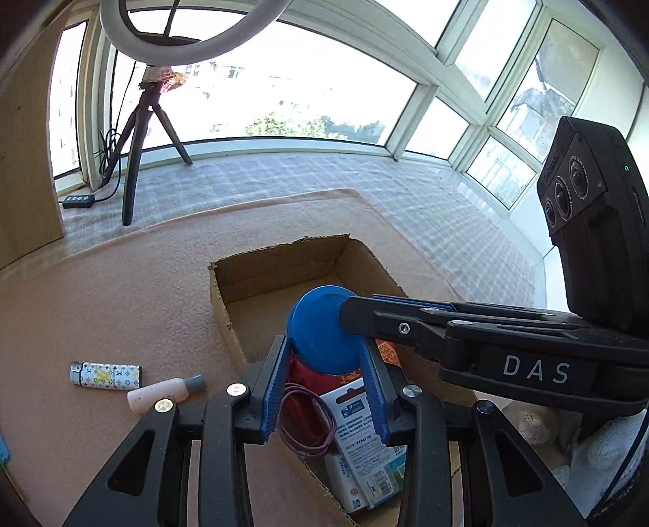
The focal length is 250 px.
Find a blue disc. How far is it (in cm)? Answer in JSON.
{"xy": [323, 346], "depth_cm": 11.8}
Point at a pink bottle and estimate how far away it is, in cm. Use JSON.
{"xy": [177, 388], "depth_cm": 16.2}
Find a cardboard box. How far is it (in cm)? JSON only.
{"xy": [255, 288], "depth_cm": 25.5}
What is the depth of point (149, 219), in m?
0.282
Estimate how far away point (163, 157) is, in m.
0.361
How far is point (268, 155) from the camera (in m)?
0.512
